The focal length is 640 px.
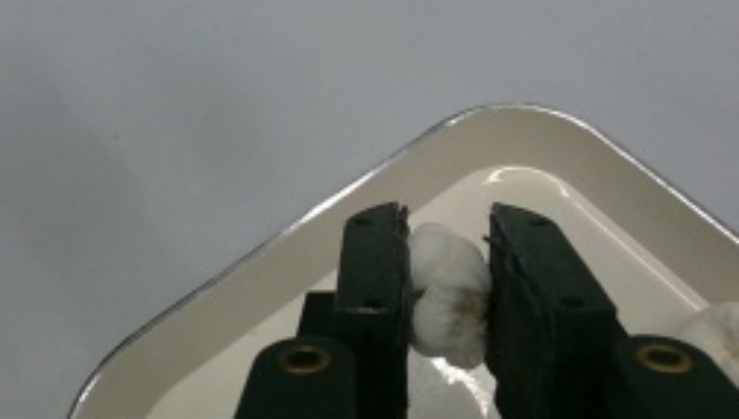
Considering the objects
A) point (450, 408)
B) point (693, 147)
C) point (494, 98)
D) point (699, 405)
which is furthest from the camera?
point (494, 98)

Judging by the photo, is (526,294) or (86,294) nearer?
(526,294)

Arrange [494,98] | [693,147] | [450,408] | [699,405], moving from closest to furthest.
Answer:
[699,405]
[450,408]
[693,147]
[494,98]

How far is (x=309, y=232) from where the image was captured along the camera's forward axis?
160 mm

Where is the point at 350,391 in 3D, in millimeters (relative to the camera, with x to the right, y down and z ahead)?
(-2, 18, 64)

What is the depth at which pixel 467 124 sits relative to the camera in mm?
170

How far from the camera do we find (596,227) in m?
0.16

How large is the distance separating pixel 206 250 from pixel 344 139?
0.172ft

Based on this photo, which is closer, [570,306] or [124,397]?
[570,306]

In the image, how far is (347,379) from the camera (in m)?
0.07

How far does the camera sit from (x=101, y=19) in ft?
0.81

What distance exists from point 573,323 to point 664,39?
0.16 metres

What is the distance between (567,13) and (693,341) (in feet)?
0.40

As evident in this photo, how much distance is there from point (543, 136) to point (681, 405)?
11.5 cm

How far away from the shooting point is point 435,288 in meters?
0.09

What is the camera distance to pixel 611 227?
16.1 cm

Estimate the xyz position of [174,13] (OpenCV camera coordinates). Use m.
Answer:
(-0.072, -0.073, 0.241)

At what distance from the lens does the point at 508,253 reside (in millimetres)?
88

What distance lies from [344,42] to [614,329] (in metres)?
0.17

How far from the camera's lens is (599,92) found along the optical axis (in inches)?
7.44

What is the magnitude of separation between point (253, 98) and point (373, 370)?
0.497 ft

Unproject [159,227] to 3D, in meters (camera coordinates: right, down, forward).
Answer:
(-0.061, 0.005, 0.188)

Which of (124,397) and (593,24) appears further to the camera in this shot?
(593,24)
